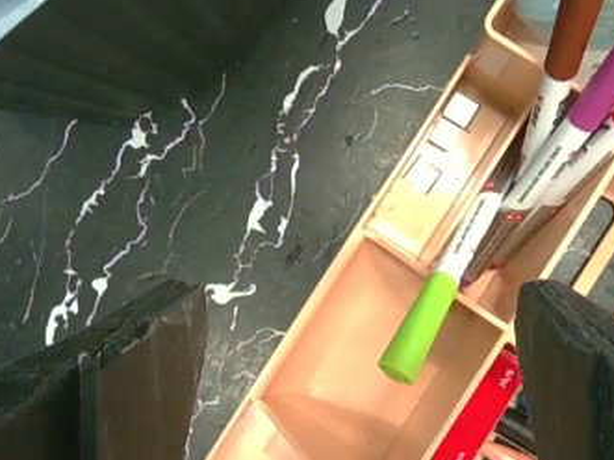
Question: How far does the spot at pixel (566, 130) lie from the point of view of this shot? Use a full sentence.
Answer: Looking through the camera, the spot at pixel (566, 130) is about 0.234 m away.

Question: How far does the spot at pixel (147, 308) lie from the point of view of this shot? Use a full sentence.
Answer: Looking through the camera, the spot at pixel (147, 308) is about 0.121 m away.

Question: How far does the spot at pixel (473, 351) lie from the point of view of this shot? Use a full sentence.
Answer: Looking through the camera, the spot at pixel (473, 351) is about 0.263 m away.

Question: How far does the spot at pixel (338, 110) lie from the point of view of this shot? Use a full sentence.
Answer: Looking through the camera, the spot at pixel (338, 110) is about 0.332 m away.

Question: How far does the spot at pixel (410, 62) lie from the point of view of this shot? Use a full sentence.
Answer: Looking through the camera, the spot at pixel (410, 62) is about 0.328 m away.

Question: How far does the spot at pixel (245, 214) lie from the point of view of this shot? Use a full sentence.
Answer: Looking through the camera, the spot at pixel (245, 214) is about 0.337 m away.

